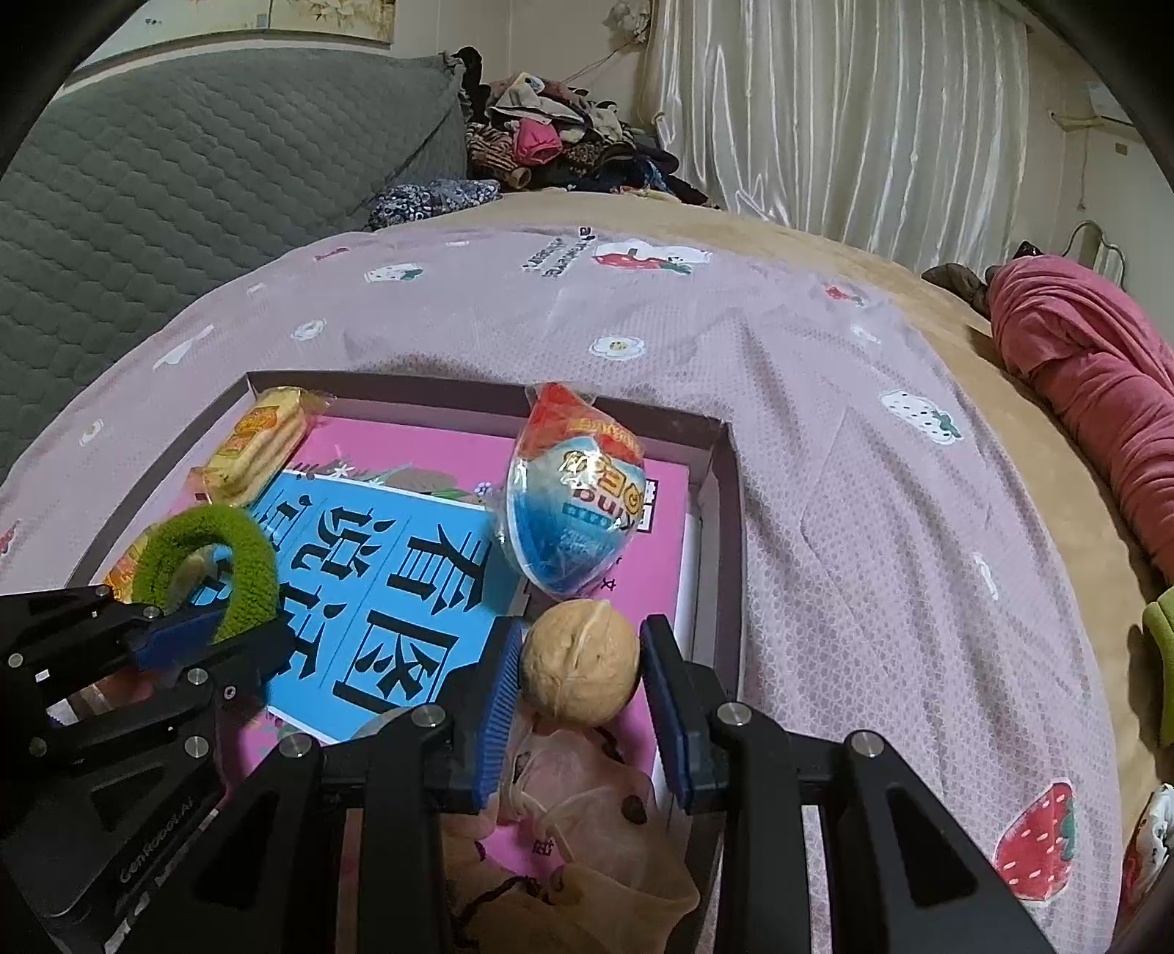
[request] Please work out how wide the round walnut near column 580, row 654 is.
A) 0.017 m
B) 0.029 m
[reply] B
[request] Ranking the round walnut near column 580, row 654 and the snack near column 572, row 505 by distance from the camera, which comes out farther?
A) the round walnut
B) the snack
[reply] B
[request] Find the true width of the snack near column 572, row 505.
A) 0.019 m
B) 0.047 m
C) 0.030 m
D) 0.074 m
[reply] B
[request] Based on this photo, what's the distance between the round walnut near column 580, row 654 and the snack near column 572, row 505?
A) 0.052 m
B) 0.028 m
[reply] A
